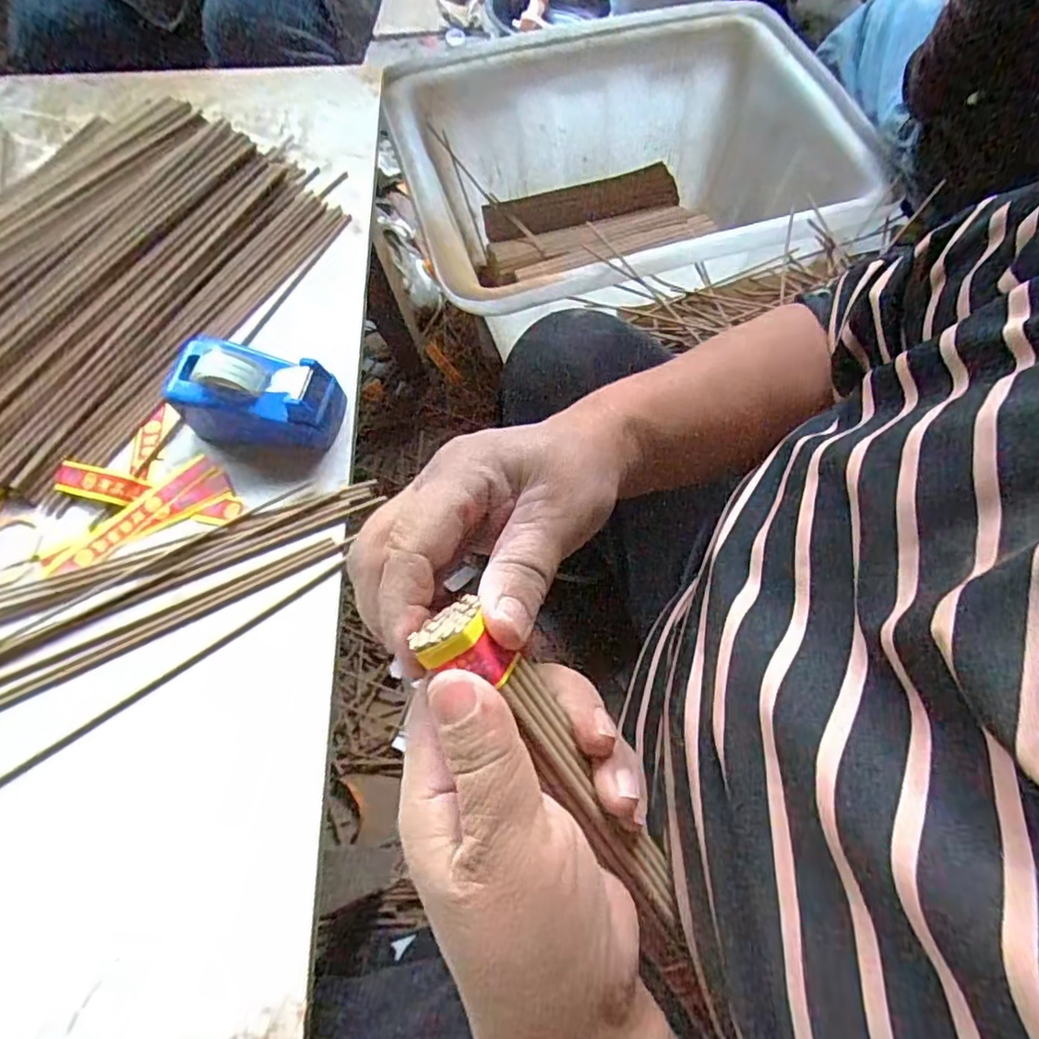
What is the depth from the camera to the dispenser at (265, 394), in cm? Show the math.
Opposite edges: (165, 381), (343, 419)
True size across the view ≈ 12.6 cm
Apparent size = √((343 − 165)² + (419 − 381)²) = 182 px
Focal length ≈ 620 px
Depth = focal length × true size ÷ apparent size = 620 × 12.6 ÷ 182 = 42.9 cm
